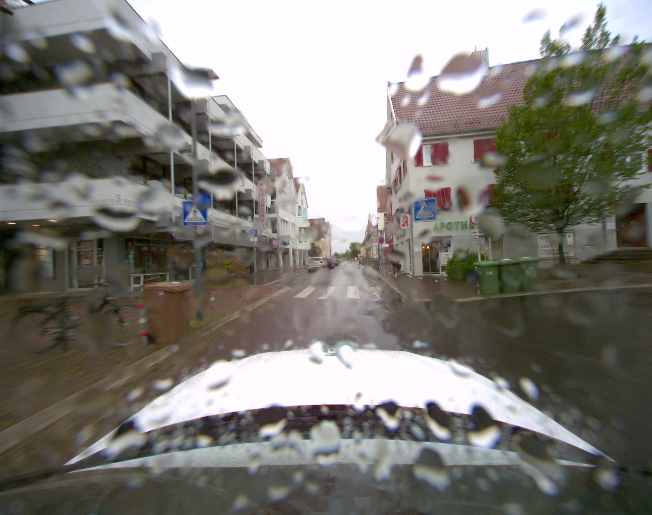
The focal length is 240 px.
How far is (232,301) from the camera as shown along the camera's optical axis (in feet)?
28.2

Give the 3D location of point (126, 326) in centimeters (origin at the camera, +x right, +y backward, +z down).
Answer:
(-350, -418, 118)

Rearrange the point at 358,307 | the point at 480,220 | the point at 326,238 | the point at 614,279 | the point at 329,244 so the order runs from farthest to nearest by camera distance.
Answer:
the point at 329,244 > the point at 326,238 > the point at 480,220 > the point at 614,279 > the point at 358,307

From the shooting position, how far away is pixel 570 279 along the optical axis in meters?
9.32

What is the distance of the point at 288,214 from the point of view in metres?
34.4

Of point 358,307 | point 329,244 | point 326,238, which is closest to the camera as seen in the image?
point 358,307

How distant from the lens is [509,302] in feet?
25.1

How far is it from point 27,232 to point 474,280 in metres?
19.1

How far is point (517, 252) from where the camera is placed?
43.5 feet

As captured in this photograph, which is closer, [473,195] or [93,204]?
[93,204]

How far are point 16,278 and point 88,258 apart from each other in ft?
13.4

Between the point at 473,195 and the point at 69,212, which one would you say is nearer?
the point at 69,212

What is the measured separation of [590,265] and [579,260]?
2.32 feet

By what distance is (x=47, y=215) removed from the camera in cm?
943

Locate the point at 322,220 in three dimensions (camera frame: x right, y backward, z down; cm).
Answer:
(-188, -5987, -871)

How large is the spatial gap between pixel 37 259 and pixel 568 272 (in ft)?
75.8

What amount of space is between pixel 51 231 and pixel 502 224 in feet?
73.0

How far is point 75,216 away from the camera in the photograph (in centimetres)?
934

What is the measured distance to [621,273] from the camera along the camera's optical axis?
29.4ft

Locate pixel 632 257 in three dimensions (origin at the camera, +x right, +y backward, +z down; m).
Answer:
(13.93, -11.24, 0.08)

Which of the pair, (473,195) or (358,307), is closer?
(358,307)

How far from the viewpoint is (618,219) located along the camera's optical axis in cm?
1345

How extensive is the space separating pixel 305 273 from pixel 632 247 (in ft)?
67.3
